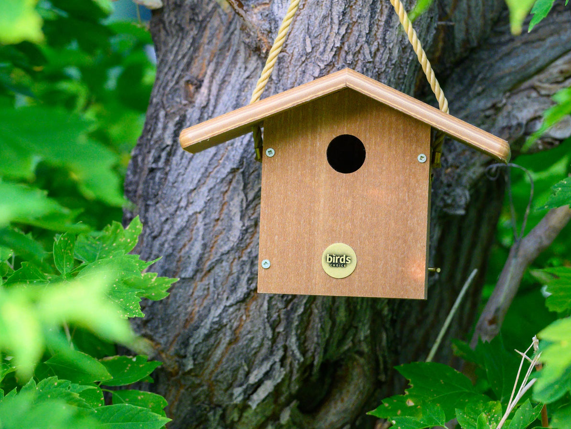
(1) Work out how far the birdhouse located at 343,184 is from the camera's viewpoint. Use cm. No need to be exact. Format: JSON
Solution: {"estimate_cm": 70}
